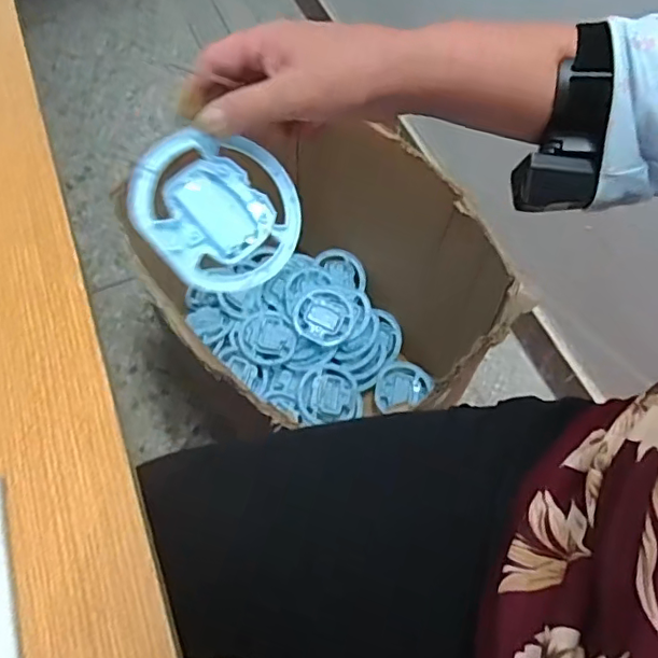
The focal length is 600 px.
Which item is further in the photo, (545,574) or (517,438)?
(517,438)

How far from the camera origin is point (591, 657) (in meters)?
0.279

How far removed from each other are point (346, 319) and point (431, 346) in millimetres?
161

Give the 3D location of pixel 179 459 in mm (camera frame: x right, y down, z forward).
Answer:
(-120, 104, 485)

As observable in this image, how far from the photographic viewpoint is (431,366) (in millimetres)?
1090

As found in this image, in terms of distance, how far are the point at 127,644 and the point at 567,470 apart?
250mm

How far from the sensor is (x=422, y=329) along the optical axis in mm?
1093

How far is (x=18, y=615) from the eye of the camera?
25.6 cm

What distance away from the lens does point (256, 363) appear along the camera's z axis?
105.0 centimetres

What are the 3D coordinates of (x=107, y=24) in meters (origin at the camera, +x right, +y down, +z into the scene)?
(-0.612, -0.841, 1.643)

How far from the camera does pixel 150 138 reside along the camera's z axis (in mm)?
1394

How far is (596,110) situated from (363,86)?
132 millimetres

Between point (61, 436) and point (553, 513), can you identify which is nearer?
point (61, 436)

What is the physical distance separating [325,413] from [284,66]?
0.713 metres

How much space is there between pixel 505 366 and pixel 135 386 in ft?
2.256

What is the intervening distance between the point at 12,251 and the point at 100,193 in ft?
3.450

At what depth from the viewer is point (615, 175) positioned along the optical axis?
0.349m

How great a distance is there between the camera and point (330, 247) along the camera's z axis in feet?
3.551

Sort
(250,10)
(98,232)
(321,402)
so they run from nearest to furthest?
(321,402) → (98,232) → (250,10)

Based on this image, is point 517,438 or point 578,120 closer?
point 578,120

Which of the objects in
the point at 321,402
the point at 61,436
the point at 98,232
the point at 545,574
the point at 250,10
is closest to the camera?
the point at 61,436

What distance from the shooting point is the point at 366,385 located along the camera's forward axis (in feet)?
3.490

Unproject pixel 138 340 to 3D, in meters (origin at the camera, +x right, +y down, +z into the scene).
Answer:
(-0.341, 0.021, 1.077)
